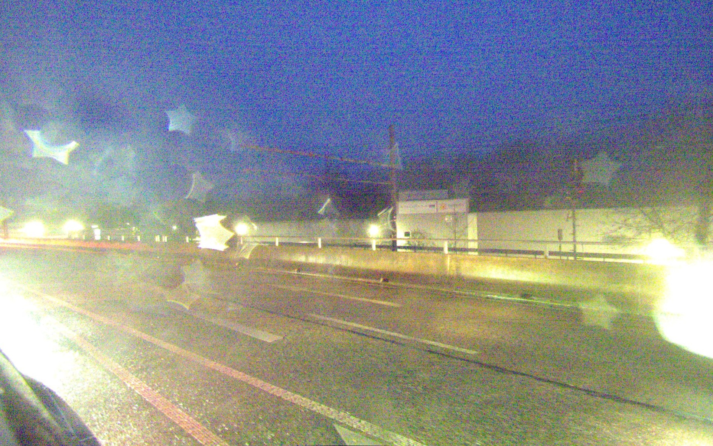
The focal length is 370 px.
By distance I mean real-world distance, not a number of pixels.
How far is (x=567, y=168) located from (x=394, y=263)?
347 inches

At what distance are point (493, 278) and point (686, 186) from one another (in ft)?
72.4

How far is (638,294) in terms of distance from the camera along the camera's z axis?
622 cm

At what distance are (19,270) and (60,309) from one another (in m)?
10.9

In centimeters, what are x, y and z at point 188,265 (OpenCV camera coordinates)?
(-709, 185, 1614)

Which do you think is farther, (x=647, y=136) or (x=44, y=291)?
(x=647, y=136)

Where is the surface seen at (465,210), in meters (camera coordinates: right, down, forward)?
(15.29, -1.48, 49.45)

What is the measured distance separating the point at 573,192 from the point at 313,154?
47.5ft

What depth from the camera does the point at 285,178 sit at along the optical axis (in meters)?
21.4

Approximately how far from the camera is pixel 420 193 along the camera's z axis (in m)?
74.3

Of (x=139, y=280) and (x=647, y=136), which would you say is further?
(x=647, y=136)

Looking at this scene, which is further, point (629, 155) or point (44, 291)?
point (629, 155)

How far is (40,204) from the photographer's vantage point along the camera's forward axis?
46367 millimetres

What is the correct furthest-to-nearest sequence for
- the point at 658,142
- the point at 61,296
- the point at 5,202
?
the point at 5,202, the point at 658,142, the point at 61,296

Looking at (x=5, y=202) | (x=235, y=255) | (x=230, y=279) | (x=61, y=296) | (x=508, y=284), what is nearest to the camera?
(x=508, y=284)

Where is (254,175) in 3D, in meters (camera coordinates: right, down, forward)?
(-5.15, -2.40, 19.70)

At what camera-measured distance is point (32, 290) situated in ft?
31.2

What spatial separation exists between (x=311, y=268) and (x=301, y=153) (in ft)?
39.9

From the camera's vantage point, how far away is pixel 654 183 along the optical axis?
22.4 meters

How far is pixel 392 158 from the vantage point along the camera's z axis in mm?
30033

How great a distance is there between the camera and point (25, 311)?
273 inches

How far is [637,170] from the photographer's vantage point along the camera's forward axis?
24.5 metres

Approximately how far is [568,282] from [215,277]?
31.4 feet
